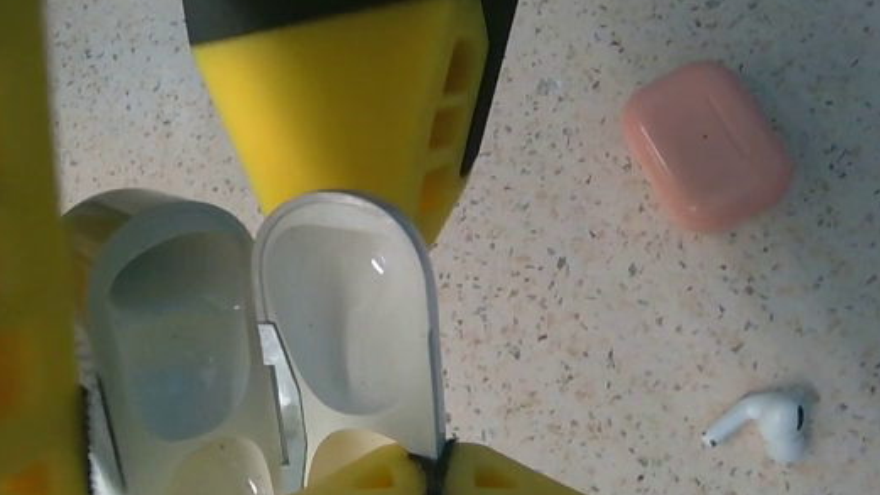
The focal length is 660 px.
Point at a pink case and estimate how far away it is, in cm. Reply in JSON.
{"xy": [713, 157], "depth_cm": 22.7}
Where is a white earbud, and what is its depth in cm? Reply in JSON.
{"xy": [781, 411], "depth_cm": 21.2}
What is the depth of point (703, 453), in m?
0.229
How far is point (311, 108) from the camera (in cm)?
12.4
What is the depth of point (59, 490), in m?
0.069
